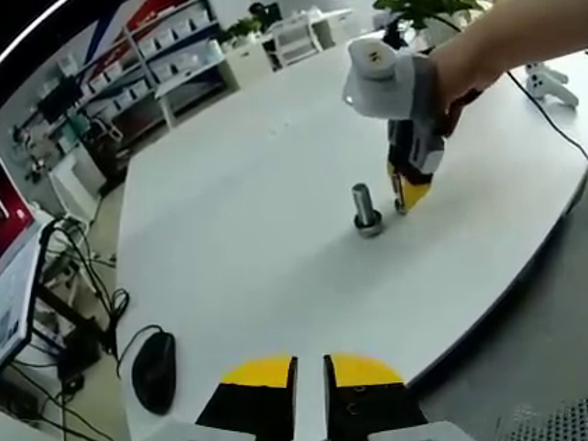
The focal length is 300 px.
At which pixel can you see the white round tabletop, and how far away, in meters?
(246, 233), 0.455 meters

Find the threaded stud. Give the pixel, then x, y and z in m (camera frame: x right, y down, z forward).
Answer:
(366, 210), at (0.085, -0.012, 0.341)

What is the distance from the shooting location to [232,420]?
0.065 metres

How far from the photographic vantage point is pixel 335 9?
3.571 metres

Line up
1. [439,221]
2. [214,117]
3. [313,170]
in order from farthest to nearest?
[214,117] → [313,170] → [439,221]

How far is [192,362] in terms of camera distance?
1.056 feet

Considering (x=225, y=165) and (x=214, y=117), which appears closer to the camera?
(x=225, y=165)

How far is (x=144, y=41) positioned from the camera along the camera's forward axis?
3.914 m

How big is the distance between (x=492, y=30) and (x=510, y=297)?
270mm

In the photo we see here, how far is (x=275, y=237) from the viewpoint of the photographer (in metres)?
0.424

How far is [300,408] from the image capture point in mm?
243

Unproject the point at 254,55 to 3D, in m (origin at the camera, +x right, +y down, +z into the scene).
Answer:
(-0.413, -1.695, 2.683)

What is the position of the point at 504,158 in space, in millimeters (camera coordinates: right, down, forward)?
(320, -97, 361)

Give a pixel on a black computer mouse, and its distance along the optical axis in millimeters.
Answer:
[154, 370], 298 millimeters

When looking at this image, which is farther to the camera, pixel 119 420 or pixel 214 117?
pixel 119 420

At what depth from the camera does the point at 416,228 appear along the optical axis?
0.342 meters

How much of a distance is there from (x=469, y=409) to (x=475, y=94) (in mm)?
314

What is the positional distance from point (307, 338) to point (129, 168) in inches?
40.15

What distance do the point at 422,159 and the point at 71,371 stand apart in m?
2.383

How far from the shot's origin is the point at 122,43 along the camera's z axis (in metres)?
3.870
